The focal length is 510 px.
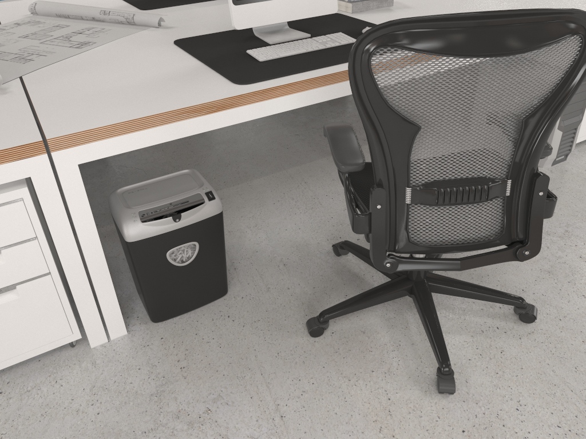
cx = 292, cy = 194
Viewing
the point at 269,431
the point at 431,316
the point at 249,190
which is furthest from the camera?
the point at 249,190

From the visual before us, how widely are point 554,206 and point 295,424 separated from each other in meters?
0.95

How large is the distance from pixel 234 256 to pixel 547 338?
120cm

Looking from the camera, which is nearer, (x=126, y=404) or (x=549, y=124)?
(x=549, y=124)

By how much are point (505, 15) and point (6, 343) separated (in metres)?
1.65

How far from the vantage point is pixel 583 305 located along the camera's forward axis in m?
1.82

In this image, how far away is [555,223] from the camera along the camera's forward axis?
7.36 ft

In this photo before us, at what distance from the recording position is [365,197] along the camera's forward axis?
1.56 m

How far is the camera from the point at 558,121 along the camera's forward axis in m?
2.52

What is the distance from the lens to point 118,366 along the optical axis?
1.66 metres

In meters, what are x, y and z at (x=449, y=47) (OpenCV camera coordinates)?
(0.34, -0.31, 1.09)

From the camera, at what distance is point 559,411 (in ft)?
4.81

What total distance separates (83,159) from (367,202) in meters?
0.83

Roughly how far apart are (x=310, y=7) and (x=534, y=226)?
1260mm

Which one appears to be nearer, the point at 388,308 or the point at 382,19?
the point at 388,308

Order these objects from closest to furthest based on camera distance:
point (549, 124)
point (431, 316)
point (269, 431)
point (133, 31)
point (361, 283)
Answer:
1. point (549, 124)
2. point (269, 431)
3. point (431, 316)
4. point (361, 283)
5. point (133, 31)

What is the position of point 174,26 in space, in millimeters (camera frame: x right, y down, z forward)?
(-559, -792, 2397)

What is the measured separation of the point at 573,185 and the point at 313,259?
1404 millimetres

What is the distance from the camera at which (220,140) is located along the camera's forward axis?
3.10 meters

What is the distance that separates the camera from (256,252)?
84.4 inches

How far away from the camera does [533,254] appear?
1393 millimetres

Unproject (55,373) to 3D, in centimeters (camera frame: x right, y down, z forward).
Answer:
(-77, 58, 165)

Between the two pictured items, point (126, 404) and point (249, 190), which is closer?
point (126, 404)
